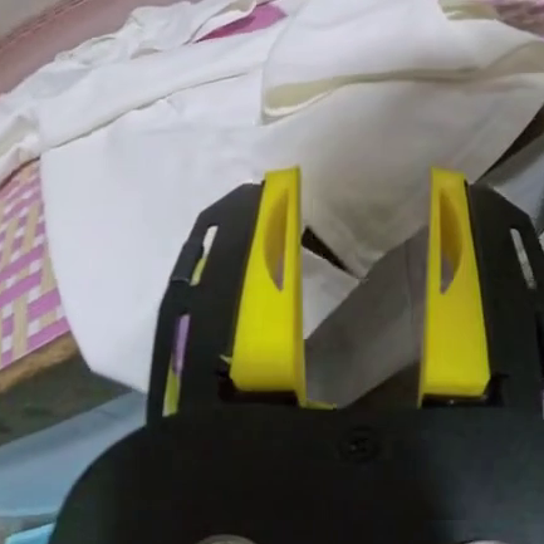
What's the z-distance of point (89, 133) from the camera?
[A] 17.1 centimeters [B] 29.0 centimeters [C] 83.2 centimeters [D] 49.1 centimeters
B
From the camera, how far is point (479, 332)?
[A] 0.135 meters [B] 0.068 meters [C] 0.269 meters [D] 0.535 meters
B
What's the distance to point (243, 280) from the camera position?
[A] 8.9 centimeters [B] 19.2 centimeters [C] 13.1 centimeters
A
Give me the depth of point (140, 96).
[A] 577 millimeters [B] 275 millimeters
B
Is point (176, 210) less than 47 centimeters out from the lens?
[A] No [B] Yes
B
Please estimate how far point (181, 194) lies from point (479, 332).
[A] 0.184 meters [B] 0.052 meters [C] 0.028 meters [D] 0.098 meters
A
